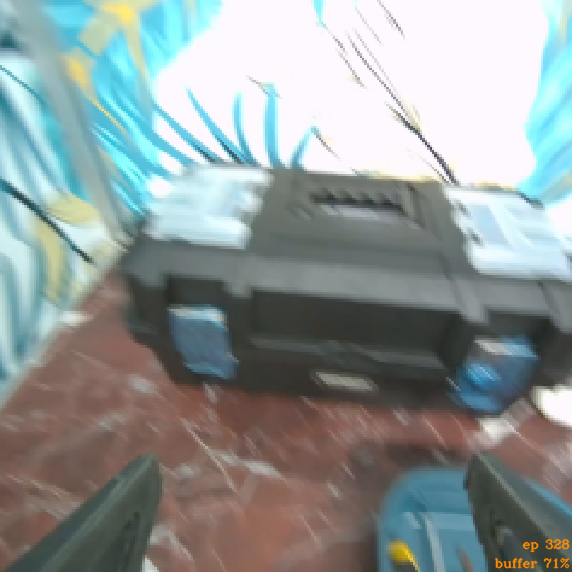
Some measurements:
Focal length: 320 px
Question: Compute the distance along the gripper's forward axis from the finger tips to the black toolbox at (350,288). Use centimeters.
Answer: About 16.0cm

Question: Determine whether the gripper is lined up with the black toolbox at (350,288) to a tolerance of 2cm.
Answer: No

